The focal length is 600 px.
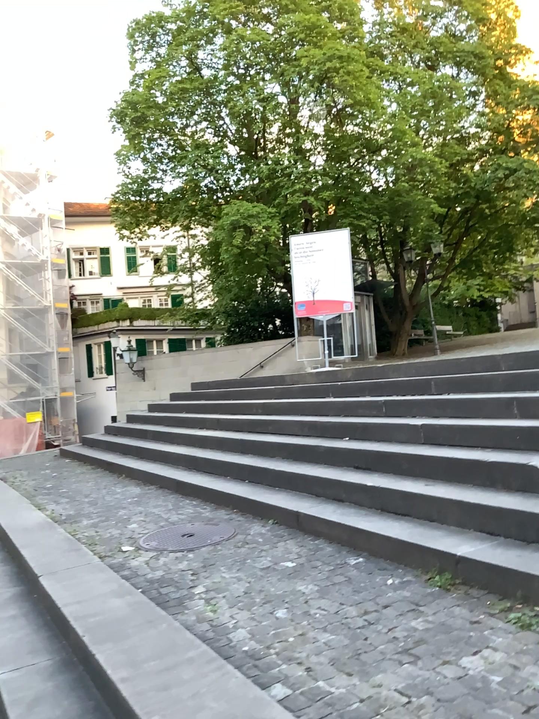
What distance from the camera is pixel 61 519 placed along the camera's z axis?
453 cm

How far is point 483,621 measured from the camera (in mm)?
2270

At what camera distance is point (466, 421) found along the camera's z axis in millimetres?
4016

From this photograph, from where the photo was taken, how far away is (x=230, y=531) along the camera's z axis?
3.90 meters

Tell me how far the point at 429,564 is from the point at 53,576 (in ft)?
6.67

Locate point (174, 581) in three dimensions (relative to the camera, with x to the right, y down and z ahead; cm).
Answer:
(-48, 116, 302)

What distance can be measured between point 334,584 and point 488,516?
33.1 inches

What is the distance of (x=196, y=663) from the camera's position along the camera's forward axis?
6.92ft

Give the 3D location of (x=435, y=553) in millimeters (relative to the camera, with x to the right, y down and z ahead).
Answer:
(788, 952, 2824)

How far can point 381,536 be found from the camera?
10.3 feet

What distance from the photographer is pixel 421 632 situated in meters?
2.22

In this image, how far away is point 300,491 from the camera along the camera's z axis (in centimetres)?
429

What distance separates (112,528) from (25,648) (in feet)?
4.85

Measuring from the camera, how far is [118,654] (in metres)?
2.24

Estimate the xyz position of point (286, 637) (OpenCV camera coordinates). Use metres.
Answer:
(0.07, 1.08, 2.26)
